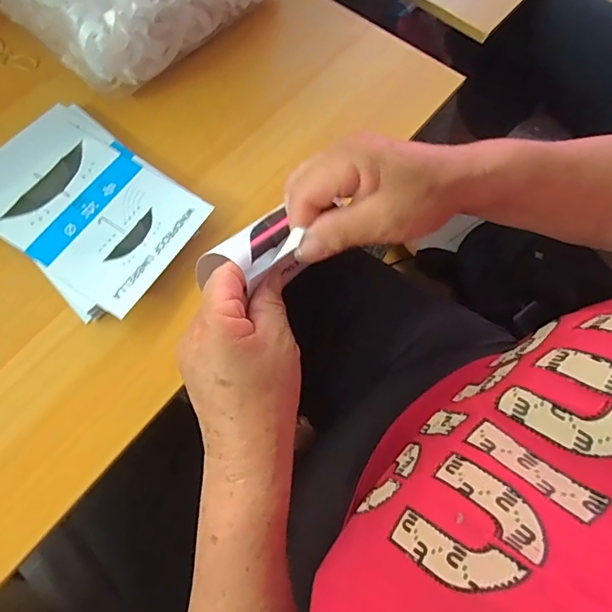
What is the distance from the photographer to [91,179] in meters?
0.39

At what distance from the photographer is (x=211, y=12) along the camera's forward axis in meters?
0.43

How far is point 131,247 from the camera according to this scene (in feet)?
1.24

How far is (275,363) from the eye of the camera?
0.25 meters

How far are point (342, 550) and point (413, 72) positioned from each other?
0.47 m

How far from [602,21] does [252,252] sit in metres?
0.73

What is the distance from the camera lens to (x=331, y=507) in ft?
1.32

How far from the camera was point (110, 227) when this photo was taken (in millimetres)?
378

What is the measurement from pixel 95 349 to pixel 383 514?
238 mm

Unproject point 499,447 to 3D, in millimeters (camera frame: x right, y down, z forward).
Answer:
(86, 61, 235)

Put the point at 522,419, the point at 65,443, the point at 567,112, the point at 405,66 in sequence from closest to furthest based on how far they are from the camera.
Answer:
the point at 522,419 < the point at 65,443 < the point at 405,66 < the point at 567,112

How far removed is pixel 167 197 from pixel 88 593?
0.48 metres

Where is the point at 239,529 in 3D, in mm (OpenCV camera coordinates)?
(-33, 102, 238)

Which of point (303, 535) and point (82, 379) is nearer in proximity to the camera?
point (82, 379)

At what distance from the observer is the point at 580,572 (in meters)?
0.18

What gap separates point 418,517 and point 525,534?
0.137 ft

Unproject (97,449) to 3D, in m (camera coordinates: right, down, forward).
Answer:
(-0.148, 0.097, 0.337)

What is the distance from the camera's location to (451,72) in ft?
1.64

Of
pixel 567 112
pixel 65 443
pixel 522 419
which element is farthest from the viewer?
pixel 567 112

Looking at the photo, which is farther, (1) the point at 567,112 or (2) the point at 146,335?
(1) the point at 567,112

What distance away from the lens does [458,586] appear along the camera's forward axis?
0.629ft

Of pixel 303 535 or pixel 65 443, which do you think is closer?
pixel 65 443
